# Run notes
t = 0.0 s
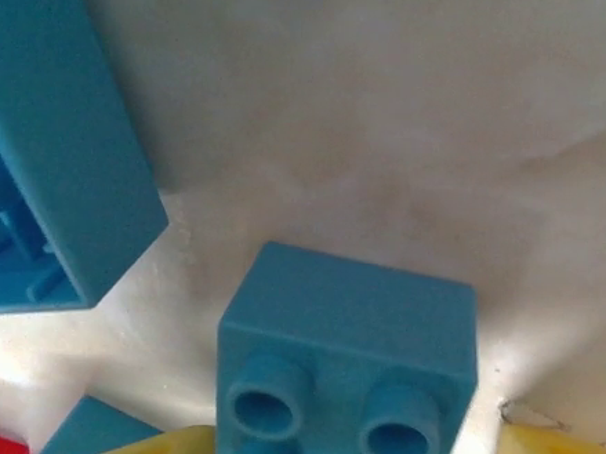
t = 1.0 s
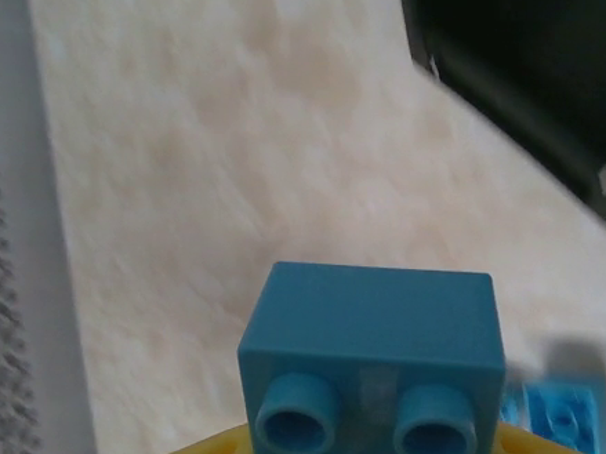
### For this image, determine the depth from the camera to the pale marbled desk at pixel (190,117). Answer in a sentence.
The pale marbled desk at pixel (190,117) has a depth from the camera of 43.2 centimetres.

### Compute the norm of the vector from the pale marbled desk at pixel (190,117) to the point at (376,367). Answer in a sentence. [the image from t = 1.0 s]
The direct distance between the pale marbled desk at pixel (190,117) and the point at (376,367) works out to 39.4 centimetres.

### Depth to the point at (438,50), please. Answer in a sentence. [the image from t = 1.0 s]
The point at (438,50) lies at roughly 22.7 centimetres from the camera.

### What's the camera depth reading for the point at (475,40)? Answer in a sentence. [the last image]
Relative to the camera, the point at (475,40) sits at a depth of 23.1 centimetres.

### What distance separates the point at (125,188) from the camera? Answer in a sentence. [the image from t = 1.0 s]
The camera sees the point at (125,188) at a depth of 51.6 centimetres.

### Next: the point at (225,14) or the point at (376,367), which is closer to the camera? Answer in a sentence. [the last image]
When the point at (225,14) and the point at (376,367) are compared by distance to the camera, the closer is the point at (376,367).

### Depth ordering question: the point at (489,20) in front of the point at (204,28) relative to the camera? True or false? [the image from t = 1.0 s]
true

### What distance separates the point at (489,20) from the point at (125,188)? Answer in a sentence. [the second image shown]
The point at (489,20) and the point at (125,188) are 37.4 centimetres apart.

